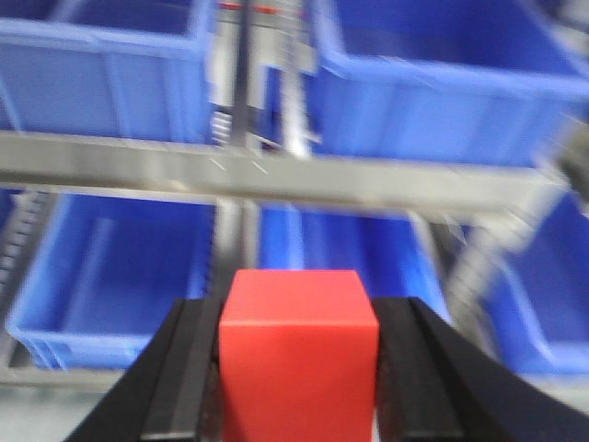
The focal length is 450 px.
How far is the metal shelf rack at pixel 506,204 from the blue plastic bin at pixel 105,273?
87.6 centimeters.
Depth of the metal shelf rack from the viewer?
73.3 centimeters.
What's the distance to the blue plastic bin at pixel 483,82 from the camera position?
55.9 centimeters.
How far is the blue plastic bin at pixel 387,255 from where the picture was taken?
109.4 centimeters.
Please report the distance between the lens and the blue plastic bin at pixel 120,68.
55.5 centimeters.
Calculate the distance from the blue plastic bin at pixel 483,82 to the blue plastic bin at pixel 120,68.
44.3 centimeters.
